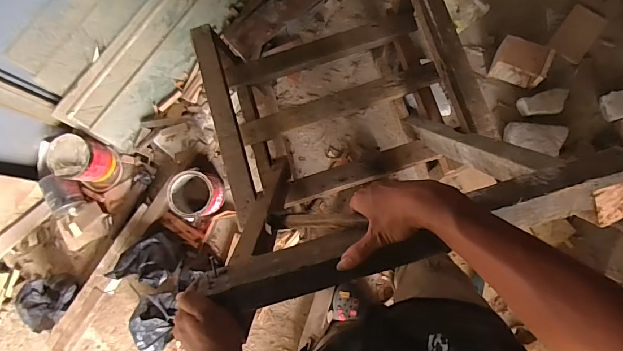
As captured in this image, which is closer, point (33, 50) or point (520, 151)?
point (520, 151)

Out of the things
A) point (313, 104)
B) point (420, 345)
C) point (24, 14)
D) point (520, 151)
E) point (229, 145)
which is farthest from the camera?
point (24, 14)

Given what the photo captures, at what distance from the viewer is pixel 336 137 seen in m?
1.43

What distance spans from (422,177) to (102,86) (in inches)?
45.49

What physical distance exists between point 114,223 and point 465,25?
57.82 inches

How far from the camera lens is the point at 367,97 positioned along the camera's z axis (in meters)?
1.04

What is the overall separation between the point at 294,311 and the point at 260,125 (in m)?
0.66

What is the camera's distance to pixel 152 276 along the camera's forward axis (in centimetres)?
126.3

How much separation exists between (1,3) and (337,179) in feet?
3.56

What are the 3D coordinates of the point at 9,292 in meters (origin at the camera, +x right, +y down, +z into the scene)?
(-1.117, 0.432, 1.506)

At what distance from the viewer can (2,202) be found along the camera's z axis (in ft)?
4.50

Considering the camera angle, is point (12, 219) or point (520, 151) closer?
point (520, 151)

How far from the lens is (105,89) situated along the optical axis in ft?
4.56

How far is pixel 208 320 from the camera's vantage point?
1.491 ft

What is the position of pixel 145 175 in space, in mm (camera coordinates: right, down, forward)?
(-606, -2, 1454)

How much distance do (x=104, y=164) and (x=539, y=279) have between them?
4.826 feet

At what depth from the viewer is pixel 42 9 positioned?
1184 millimetres

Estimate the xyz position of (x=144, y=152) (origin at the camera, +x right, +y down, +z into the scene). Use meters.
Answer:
(-0.626, -0.087, 1.495)

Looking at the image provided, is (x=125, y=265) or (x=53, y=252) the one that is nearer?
(x=125, y=265)

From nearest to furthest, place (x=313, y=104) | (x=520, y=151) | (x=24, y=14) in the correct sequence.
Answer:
(x=520, y=151) < (x=313, y=104) < (x=24, y=14)

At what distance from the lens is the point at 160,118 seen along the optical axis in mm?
1490

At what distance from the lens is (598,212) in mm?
459

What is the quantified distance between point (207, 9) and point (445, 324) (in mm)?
1393
